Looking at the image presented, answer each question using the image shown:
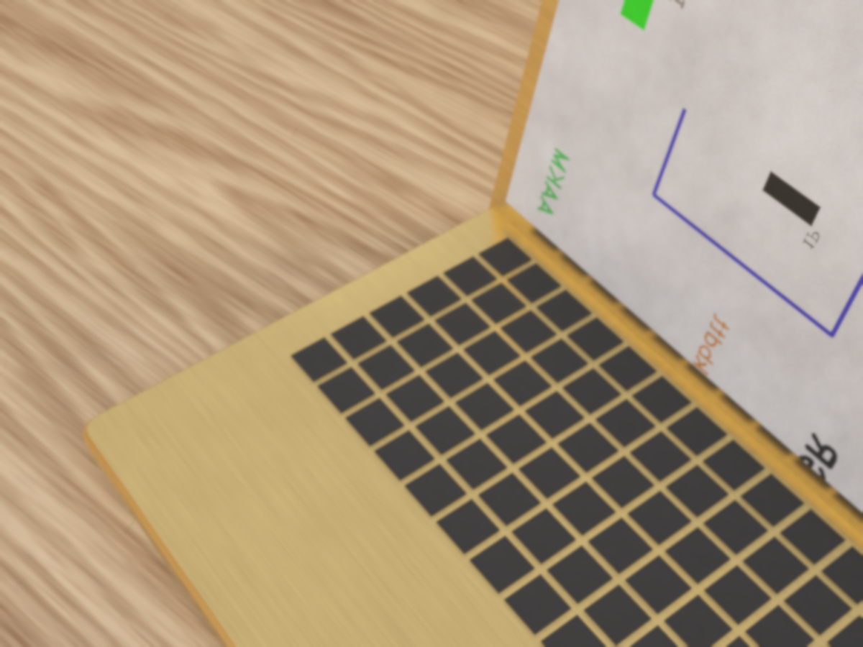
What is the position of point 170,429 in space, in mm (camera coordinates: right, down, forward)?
(-98, 40, 456)

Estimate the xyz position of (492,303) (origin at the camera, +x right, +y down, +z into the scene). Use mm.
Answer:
(25, -8, 498)

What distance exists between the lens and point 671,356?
47.7 centimetres

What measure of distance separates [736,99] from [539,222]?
122mm

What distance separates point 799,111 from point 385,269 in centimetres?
18.8

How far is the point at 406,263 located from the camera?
0.514 m

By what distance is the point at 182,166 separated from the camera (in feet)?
1.871

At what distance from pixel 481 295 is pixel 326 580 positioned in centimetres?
14.3

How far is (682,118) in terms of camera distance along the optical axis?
1.424ft

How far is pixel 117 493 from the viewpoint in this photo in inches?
17.62

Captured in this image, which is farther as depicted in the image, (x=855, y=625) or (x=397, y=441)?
(x=397, y=441)

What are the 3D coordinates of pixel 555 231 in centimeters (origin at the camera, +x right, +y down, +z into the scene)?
(5.2, -3.8, 50.8)

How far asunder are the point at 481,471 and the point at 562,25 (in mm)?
174

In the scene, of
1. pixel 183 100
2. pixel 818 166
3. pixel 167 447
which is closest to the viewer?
pixel 818 166

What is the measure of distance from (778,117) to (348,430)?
0.624 ft

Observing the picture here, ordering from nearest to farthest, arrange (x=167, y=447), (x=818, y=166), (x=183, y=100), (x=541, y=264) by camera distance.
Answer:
(x=818, y=166) < (x=167, y=447) < (x=541, y=264) < (x=183, y=100)

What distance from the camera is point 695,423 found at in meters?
0.459

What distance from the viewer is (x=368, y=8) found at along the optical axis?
65.6cm

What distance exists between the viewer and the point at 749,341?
0.442 meters

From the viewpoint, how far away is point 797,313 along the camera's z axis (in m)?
0.421

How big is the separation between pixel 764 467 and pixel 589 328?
0.089m

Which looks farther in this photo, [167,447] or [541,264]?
[541,264]

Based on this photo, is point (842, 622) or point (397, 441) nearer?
point (842, 622)
